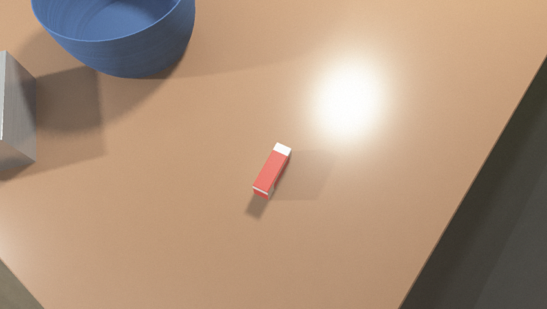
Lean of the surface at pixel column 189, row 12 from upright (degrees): 6°
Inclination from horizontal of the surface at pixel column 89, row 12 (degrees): 65°
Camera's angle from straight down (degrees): 25°
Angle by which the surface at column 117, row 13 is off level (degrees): 0°
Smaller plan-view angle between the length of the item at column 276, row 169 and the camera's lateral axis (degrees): 63°
